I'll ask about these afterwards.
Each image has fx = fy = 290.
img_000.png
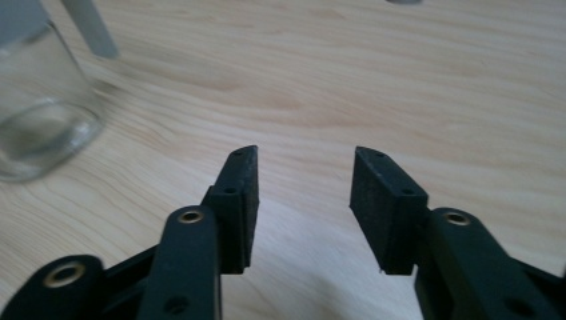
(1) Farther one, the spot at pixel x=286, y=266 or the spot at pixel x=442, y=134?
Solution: the spot at pixel x=442, y=134
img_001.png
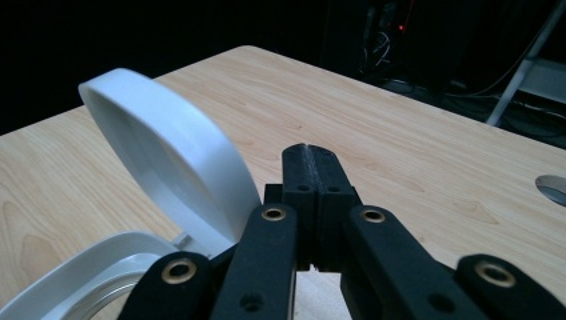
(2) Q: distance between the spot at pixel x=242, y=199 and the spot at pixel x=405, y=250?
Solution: 1.9 inches
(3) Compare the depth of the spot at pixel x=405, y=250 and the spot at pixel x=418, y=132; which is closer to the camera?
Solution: the spot at pixel x=405, y=250
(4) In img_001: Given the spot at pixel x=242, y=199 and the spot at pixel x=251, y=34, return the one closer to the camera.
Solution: the spot at pixel x=242, y=199
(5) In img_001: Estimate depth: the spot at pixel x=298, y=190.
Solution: 3.3 inches
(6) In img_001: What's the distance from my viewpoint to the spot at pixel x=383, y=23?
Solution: 73.7 inches
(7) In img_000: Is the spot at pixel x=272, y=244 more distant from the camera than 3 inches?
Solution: yes
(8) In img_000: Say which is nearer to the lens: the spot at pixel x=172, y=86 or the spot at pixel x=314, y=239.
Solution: the spot at pixel x=314, y=239
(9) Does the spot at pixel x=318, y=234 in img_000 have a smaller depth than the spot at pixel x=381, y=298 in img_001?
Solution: no
